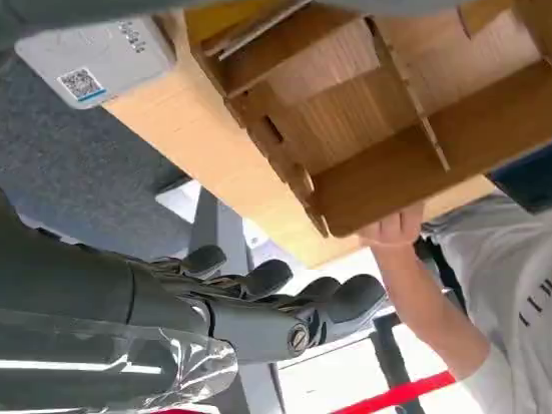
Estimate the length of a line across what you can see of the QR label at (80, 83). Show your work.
True size ≈ 2.1 cm
Endpoints: (71, 72), (91, 96)
Apparent size = sqrt((91 - 71)^2 + (96 - 72)^2) = 31 px
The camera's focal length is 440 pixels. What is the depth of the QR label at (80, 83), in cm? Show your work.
Distance = focal length * true size / apparent size = 440 * 2.1 / 31 = 29.8 cm
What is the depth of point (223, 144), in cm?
42.5
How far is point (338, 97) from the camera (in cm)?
31.6
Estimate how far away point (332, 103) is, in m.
0.32
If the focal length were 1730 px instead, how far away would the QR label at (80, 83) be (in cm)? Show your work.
Distance = focal length * true size / apparent size = 1730 * 2.1 / 31 = 117.2 cm
